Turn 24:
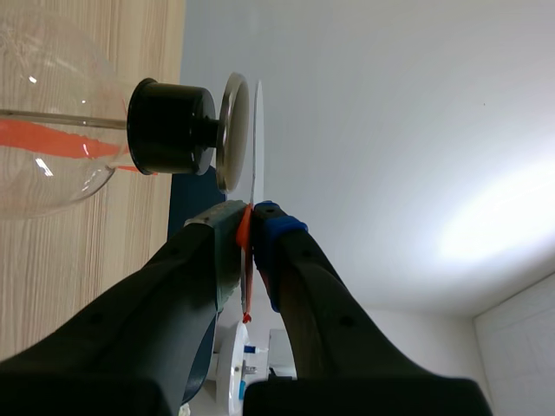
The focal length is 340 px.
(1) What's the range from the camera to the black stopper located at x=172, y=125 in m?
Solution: 0.12
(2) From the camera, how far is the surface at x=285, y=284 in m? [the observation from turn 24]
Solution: 0.09
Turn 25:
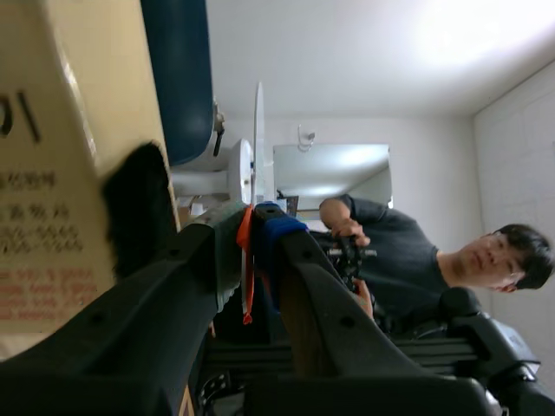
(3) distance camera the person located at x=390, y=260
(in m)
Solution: 1.06
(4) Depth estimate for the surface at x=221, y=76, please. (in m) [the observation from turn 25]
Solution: 2.11
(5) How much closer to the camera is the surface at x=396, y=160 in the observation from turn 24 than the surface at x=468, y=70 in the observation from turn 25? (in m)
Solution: 0.74
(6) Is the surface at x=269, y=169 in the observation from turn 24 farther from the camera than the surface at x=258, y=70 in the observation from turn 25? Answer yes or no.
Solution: no
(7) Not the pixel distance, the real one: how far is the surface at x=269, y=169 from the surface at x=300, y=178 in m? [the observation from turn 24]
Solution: 0.14
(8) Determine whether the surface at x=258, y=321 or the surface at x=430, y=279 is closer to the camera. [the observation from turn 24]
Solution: surface at x=430, y=279
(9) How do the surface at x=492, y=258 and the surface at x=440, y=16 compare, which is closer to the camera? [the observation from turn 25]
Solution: surface at x=492, y=258
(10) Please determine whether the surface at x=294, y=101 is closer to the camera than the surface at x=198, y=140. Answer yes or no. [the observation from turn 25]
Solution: no
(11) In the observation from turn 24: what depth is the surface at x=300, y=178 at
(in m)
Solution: 1.45
